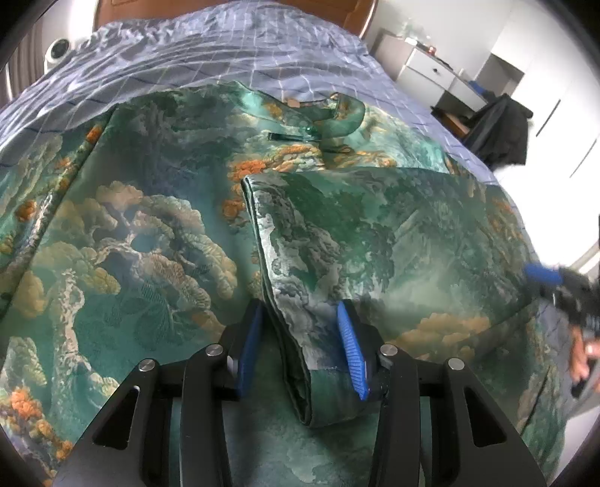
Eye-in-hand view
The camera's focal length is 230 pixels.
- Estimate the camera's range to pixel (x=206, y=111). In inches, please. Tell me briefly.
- In camera coordinates, pixel (x=206, y=111) has a depth of 6.8in.
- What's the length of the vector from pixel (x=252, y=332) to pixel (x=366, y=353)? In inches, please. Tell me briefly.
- The segment joining pixel (x=252, y=332) and pixel (x=366, y=353) has a length of 1.7in.
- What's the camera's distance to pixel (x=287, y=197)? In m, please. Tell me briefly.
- The estimated depth of pixel (x=287, y=197) from the camera is 0.126m.
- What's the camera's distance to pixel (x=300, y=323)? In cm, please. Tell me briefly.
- In camera coordinates, pixel (x=300, y=323) has a depth of 9.8cm.
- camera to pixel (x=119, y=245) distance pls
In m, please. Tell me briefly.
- From where the picture was taken, pixel (x=119, y=245) is about 0.095m away.
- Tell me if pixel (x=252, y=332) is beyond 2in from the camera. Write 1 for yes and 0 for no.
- 1
